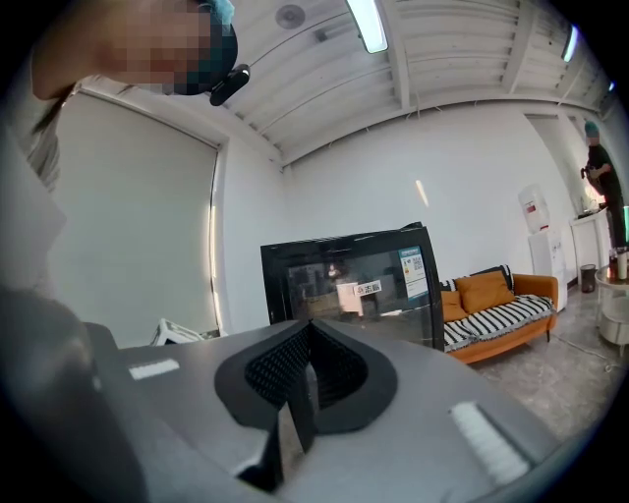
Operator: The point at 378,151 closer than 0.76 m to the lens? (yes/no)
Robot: no
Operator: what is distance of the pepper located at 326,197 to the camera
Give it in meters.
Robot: The camera can't see the pepper from here.
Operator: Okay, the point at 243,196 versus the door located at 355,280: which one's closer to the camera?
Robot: the door located at 355,280
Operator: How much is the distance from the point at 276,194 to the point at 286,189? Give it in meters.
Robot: 0.30 m
